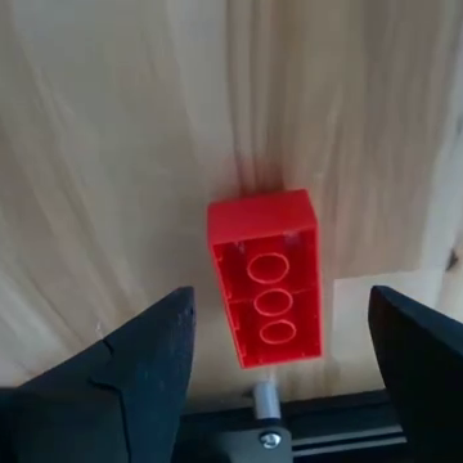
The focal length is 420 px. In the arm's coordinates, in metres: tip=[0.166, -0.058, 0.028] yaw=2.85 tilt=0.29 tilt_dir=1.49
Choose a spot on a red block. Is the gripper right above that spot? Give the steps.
Red block: pixel (265, 278)
Going straight down, the gripper lands at: (279, 259)
Gap right in the image ~ -0.003 m
Gap up in the image ~ -0.007 m
Image right, in the arm's axes = (cos(yaw), sin(yaw)) = (cos(2.85), sin(2.85)) = (-0.958, 0.287)
Image up, in the arm's axes = (-sin(yaw), cos(yaw)) = (-0.287, -0.958)
Move = gap right * image right + gap up * image up = -0.003 * (-0.958, 0.287) + (-0.007) * (-0.287, -0.958) = (0.005, 0.006) m
Goal = tip + move = (0.166, -0.058) + (0.005, 0.006) = (0.171, -0.052) m
Length of the move = sqrt(0.005**2 + 0.006**2) = 0.008 m
Lined up (within 0.02 m)? 0.008 < 0.02, so yes
